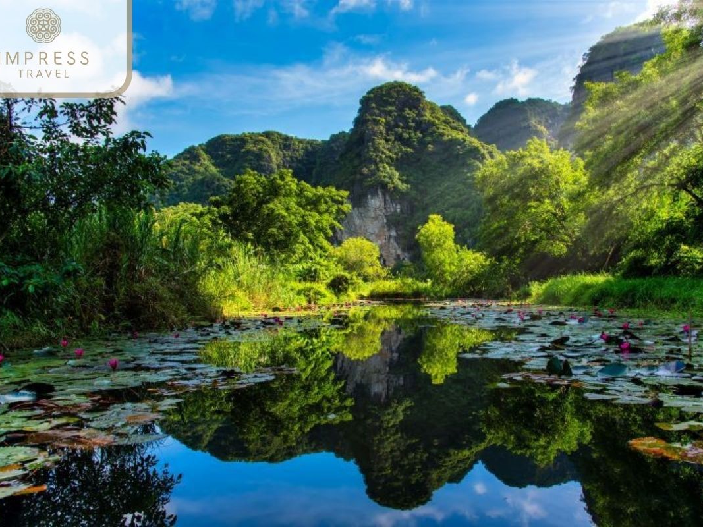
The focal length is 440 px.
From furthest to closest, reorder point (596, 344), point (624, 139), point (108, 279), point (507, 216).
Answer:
point (507, 216)
point (624, 139)
point (108, 279)
point (596, 344)

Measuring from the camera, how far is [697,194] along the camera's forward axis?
38.3 feet

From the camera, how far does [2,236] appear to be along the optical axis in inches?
203

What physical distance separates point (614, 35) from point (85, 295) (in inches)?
3363

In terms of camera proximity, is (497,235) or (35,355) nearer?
(35,355)

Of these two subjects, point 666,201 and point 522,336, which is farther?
point 666,201

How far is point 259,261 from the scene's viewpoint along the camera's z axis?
14.9 metres

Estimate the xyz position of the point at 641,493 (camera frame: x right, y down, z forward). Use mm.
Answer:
(877, 694, 1282)

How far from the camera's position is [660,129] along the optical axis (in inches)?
400

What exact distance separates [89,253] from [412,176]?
74014mm

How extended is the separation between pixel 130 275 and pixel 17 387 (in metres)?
4.08

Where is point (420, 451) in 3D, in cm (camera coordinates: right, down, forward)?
(28, 77, 176)

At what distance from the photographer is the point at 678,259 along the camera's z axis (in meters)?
11.1

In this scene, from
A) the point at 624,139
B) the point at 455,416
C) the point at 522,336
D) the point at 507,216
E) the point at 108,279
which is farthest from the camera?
the point at 507,216

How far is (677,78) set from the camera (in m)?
10.1

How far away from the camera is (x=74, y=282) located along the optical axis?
5.79 m

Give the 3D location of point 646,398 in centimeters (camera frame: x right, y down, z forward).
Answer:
(153, 70, 220)

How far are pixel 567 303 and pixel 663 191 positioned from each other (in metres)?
3.99

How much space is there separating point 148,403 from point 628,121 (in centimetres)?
1273

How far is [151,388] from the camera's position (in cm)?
292

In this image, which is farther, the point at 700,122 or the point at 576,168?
the point at 576,168

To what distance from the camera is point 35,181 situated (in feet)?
17.1

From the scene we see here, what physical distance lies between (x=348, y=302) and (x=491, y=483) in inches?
702
